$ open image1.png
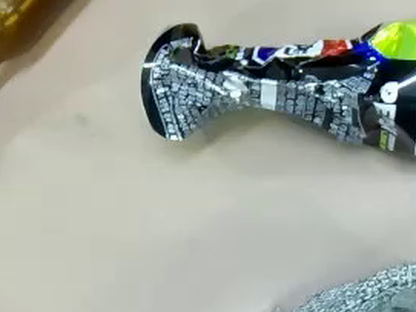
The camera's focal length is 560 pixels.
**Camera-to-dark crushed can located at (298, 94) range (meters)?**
0.217

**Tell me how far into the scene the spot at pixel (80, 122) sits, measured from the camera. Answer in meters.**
0.297

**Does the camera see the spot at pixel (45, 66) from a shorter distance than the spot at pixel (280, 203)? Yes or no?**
no

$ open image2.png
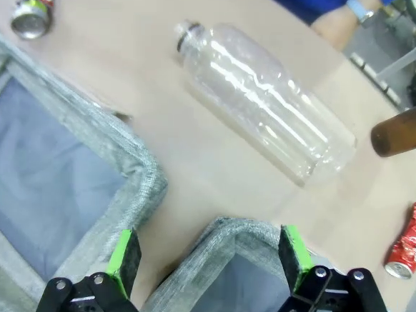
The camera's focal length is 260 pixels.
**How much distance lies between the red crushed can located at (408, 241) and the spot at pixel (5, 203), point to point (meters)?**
0.559

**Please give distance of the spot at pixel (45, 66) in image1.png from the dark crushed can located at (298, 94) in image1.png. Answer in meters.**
0.165

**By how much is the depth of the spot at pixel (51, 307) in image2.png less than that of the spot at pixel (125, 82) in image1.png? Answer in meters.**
0.226

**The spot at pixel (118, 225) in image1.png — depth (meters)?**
0.275

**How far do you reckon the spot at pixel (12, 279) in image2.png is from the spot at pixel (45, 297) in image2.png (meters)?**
0.233

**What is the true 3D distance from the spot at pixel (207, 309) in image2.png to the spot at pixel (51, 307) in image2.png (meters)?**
0.230

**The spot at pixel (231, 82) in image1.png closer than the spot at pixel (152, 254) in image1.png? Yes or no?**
yes

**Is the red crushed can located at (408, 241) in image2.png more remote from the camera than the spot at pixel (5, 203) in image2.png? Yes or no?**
yes

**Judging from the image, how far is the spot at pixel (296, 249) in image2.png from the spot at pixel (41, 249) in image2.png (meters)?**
0.273

